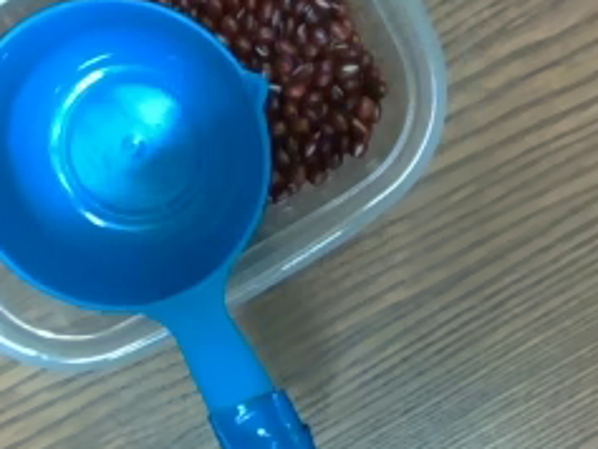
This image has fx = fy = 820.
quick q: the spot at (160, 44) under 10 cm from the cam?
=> no
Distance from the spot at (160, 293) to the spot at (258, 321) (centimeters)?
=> ~8.9 cm
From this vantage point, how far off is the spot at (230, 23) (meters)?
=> ~0.257 m
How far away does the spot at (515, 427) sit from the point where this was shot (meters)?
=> ~0.339 m
